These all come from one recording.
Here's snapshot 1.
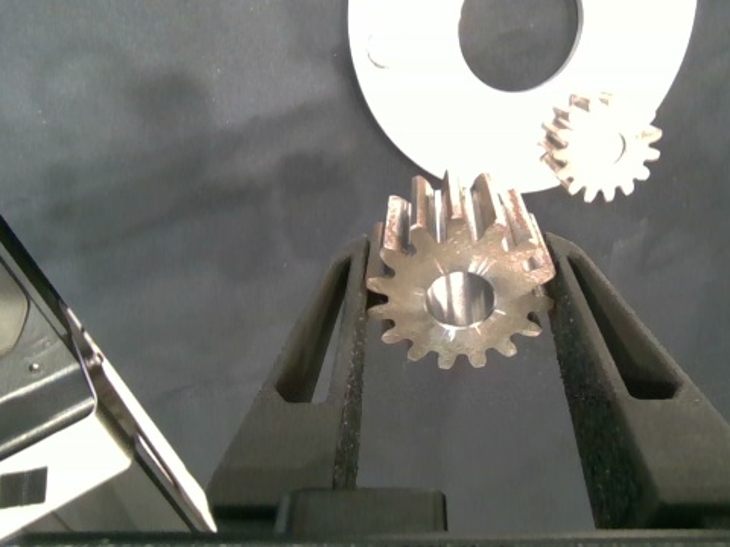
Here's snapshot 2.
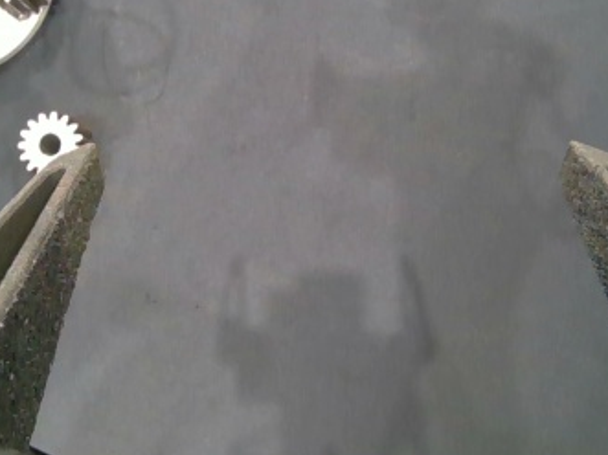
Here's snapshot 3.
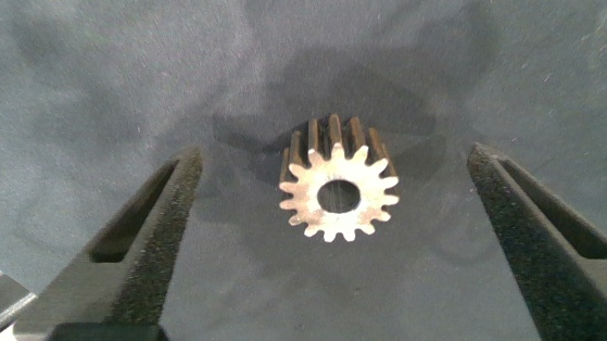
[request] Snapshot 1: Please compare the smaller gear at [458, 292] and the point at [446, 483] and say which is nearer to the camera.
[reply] the smaller gear at [458, 292]
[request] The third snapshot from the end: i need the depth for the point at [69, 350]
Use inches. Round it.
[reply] about 15 inches
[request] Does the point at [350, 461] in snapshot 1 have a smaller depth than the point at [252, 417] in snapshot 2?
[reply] yes
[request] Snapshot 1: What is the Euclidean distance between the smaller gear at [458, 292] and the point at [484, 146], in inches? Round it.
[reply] about 5 inches
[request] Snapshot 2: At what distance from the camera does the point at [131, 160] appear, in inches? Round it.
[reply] about 15 inches
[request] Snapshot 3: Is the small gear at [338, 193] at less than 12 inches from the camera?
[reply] yes
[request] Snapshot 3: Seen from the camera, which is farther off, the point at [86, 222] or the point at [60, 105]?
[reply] the point at [86, 222]
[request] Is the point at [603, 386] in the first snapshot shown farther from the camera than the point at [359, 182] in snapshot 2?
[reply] no
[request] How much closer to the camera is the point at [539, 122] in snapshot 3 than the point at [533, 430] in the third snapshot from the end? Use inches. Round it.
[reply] 6 inches
